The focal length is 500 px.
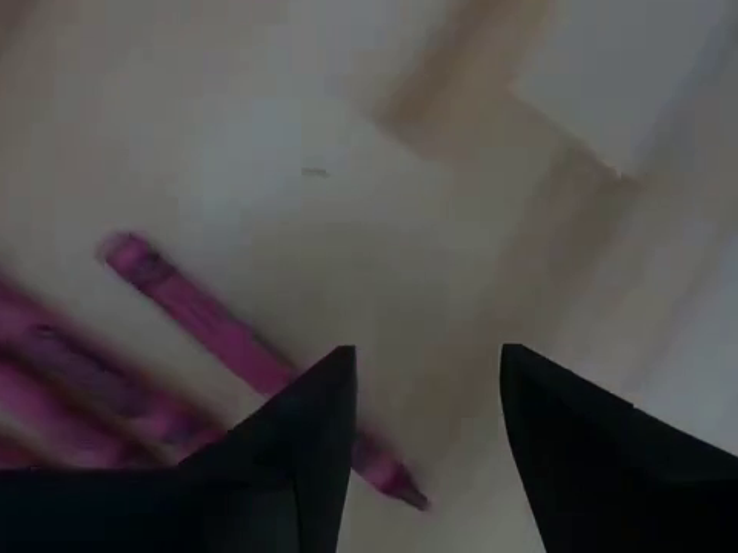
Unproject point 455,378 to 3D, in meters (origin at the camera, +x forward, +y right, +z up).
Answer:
(0.122, 0.021, -0.025)

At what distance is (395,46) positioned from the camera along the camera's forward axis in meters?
0.116

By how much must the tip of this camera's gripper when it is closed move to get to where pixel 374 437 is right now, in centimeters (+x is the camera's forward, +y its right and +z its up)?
(1.1, -1.2, -2.0)

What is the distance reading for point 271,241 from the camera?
0.114m

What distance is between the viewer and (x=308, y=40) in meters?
0.113

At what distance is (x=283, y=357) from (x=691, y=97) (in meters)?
0.123

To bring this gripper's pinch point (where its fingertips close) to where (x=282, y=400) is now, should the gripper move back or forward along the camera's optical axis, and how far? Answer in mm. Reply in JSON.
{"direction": "back", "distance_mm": 32}

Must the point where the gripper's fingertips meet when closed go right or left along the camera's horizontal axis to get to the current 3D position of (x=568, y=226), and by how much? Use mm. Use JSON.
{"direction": "right", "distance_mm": 37}

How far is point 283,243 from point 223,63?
0.042 m

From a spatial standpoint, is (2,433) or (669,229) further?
(669,229)

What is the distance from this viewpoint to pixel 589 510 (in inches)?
2.65

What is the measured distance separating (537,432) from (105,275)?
0.307ft

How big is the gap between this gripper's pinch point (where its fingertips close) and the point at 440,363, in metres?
0.014

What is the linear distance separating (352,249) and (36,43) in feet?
0.261

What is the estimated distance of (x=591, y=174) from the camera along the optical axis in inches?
4.90

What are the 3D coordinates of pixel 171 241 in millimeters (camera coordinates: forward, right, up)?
(111, -44, 8)

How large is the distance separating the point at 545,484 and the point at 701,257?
0.087 metres

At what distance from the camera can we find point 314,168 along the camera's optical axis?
115 millimetres

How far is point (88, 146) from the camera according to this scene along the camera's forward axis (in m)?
0.108

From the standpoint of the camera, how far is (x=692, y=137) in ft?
0.420

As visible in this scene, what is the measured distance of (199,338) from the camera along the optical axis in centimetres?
11.2

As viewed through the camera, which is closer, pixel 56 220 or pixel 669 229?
pixel 56 220

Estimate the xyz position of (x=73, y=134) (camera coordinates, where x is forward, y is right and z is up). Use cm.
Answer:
(10.7, -6.3, 3.0)

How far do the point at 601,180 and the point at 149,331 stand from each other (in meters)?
0.115
